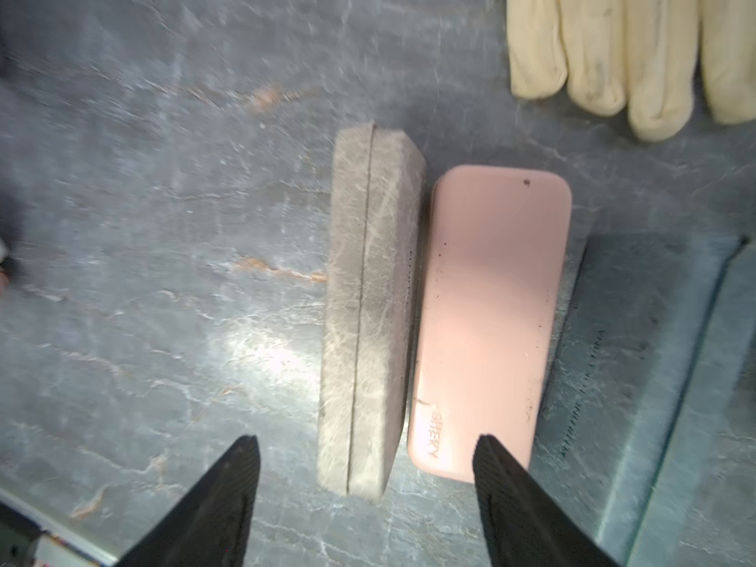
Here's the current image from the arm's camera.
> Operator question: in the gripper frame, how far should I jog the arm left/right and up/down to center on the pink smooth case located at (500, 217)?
right by 6.9 cm / up by 4.1 cm
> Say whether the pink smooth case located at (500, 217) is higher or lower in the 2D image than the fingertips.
higher
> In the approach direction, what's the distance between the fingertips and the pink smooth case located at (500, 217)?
9.5 cm
